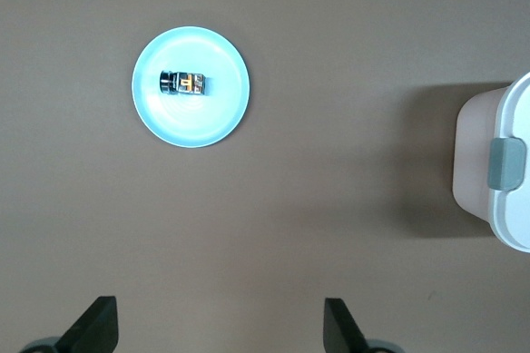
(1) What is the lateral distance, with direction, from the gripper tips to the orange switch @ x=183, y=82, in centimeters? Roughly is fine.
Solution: Probably 8 centimeters left.
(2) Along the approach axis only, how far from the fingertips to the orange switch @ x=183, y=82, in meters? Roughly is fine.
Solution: Looks like 0.39 meters.
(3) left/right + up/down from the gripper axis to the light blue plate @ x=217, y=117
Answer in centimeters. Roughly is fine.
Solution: Move the gripper 3 centimeters left and 13 centimeters up.
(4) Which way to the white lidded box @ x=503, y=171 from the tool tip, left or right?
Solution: The white lidded box @ x=503, y=171? right.
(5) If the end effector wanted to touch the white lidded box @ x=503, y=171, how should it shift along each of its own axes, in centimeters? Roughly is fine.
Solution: Measured from the fingertips in the gripper frame, the white lidded box @ x=503, y=171 lies 33 centimeters right, 5 centimeters up and 27 centimeters forward.
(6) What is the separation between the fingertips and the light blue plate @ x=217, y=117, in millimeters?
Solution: Estimated at 443 millimeters.
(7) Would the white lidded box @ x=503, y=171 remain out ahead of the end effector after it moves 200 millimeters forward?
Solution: yes
